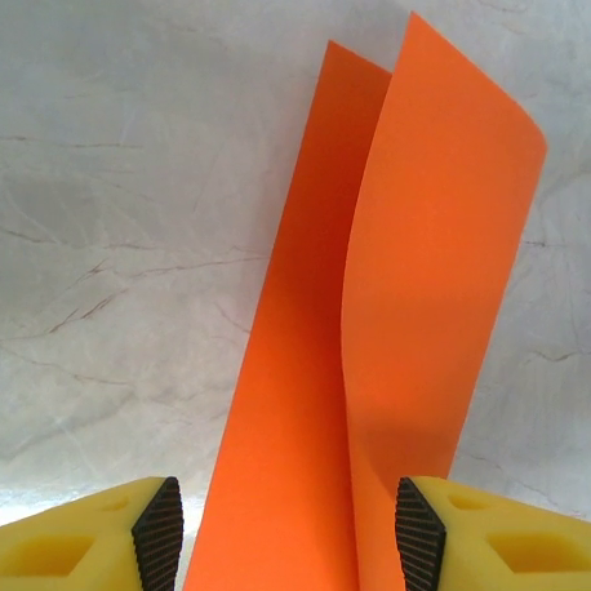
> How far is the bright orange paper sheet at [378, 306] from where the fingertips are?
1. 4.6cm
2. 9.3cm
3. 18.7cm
2.
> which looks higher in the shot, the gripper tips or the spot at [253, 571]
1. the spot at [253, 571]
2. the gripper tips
2.
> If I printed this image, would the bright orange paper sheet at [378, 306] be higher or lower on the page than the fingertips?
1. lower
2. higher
2.
